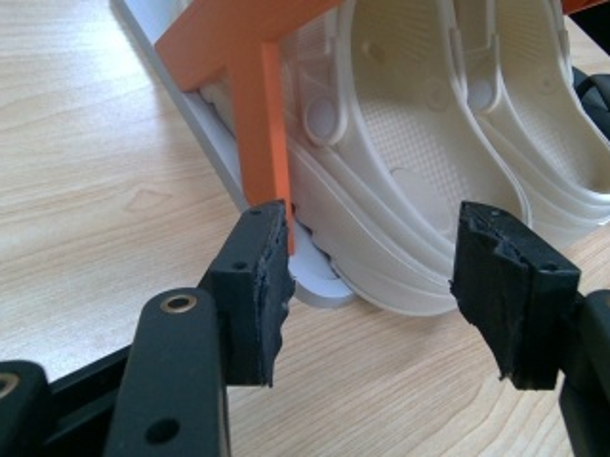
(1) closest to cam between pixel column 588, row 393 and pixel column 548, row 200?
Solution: Pixel column 588, row 393
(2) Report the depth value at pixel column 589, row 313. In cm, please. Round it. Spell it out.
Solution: Six centimetres
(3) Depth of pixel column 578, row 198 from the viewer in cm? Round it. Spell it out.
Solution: Twenty centimetres
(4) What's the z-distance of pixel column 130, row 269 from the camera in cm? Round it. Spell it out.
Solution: Eighteen centimetres
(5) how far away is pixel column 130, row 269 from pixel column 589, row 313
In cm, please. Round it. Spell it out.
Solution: Seventeen centimetres
